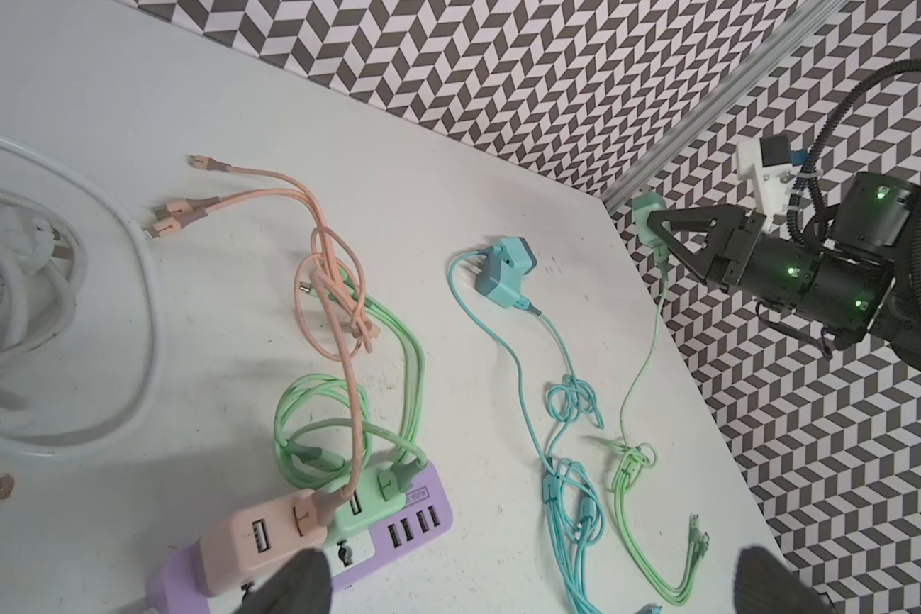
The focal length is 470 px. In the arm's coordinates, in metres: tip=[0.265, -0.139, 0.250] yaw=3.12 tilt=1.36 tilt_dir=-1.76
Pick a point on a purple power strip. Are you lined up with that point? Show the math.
Purple power strip: pixel (194, 613)
Where the gripper would land if lowered straight down: below the image
Error right in the image ≈ -0.026 m
Error up in the image ≈ 0.037 m
Image right, in the arm's axes = (cos(yaw), sin(yaw)) = (cos(3.12), sin(3.12)) = (-1.000, 0.022)
Image up, in the arm's axes = (-sin(yaw), cos(yaw)) = (-0.022, -1.000)
Move = error right × image right + error up × image up = -0.026 × (-1.000, 0.022) + 0.037 × (-0.022, -1.000) = (0.025, -0.038) m
Target = tip + move = (0.265, -0.139) + (0.025, -0.038) = (0.290, -0.177) m
Length of the move = √(0.025² + (-0.038)²) = 0.045 m
Lined up (within 0.02 m)? 0.045 ≥ 0.02, so no
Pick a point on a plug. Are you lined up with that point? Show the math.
Plug: pixel (269, 531)
Where the gripper would land if lowered straight down: below the image
Error right in the image ≈ -0.016 m
Error up in the image ≈ 0.058 m
Image right, in the arm's axes = (cos(yaw), sin(yaw)) = (cos(3.12), sin(3.12)) = (-1.000, 0.022)
Image up, in the arm's axes = (-sin(yaw), cos(yaw)) = (-0.022, -1.000)
Move = error right × image right + error up × image up = -0.016 × (-1.000, 0.022) + 0.058 × (-0.022, -1.000) = (0.015, -0.058) m
Target = tip + move = (0.265, -0.139) + (0.015, -0.058) = (0.280, -0.197) m
Length of the move = √(0.015² + (-0.058)²) = 0.060 m
Lined up (within 0.02 m)? 0.060 ≥ 0.02, so no
